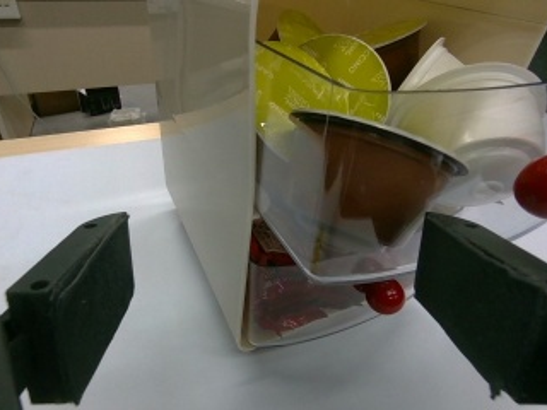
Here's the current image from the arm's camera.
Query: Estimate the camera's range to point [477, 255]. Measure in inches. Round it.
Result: 3 inches
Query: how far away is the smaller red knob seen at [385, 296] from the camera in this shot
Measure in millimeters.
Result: 170 millimeters
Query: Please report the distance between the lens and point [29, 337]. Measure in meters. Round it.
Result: 0.06 meters
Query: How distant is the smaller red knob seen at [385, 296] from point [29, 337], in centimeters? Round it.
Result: 14 centimeters
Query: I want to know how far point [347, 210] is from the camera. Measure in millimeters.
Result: 100 millimeters
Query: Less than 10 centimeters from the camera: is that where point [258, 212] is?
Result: no
